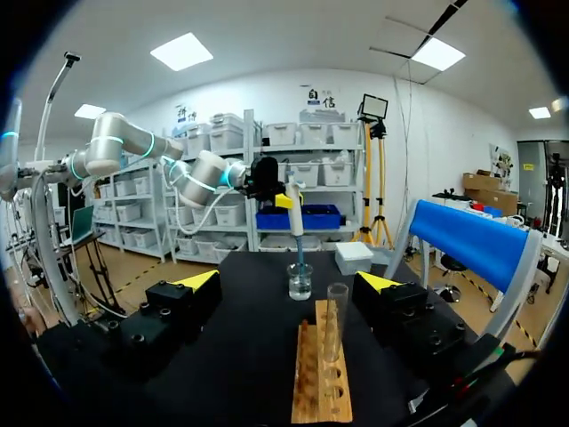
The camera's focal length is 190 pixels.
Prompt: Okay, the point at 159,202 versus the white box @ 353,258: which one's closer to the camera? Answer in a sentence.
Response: Of the point at 159,202 and the white box @ 353,258, the lower depth value goes to the white box @ 353,258.

